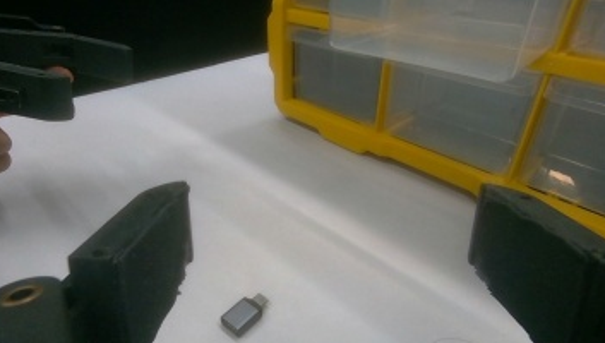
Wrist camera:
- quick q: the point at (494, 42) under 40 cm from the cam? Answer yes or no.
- Yes.
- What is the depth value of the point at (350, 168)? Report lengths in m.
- 0.341 m.
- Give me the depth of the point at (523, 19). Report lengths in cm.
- 17.2 cm.
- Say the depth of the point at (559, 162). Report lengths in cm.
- 25.3 cm.
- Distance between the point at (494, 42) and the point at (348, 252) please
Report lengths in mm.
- 149 mm.
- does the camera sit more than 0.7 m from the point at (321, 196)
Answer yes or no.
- No.
